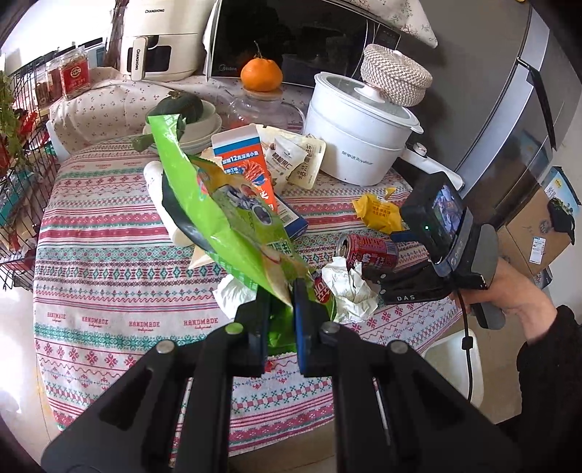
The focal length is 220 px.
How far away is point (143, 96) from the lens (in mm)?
396

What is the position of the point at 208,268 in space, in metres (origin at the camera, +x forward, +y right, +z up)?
(0.277, -0.094, -0.050)

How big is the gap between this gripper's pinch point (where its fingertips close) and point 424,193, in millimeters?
152

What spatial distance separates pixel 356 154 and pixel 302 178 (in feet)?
0.36

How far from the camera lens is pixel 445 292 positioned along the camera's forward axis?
17.3 cm

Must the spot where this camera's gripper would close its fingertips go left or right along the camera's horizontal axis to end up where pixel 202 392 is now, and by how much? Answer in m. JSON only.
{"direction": "left", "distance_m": 0.021}

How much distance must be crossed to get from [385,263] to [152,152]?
1.562 ft

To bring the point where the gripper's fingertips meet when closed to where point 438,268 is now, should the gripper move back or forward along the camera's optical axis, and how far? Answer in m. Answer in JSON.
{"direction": "forward", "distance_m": 0.040}

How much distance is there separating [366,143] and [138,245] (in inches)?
15.65

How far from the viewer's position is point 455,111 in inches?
16.25

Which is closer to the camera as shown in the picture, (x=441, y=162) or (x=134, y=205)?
(x=134, y=205)

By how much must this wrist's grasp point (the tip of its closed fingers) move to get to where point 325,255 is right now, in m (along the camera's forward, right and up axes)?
(0.202, 0.065, -0.004)

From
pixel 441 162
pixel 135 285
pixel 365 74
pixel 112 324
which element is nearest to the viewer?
pixel 112 324

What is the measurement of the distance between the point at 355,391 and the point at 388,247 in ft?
0.94

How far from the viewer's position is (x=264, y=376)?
0.687 ft

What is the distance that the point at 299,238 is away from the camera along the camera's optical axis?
0.34 m

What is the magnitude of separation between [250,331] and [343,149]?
37.4 centimetres

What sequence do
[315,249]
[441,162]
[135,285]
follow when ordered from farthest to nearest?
[441,162] → [315,249] → [135,285]

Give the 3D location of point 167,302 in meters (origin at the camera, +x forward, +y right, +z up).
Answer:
(0.234, -0.138, -0.088)

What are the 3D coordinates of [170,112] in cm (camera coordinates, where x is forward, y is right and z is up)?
(34.1, -20.9, 21.9)

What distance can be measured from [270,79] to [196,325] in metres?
0.41

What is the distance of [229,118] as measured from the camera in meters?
0.42

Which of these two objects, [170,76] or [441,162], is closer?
[170,76]

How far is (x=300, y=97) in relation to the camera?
523 mm

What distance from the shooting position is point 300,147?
1.198ft

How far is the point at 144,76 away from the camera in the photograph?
391mm

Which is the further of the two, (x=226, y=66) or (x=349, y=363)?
(x=226, y=66)
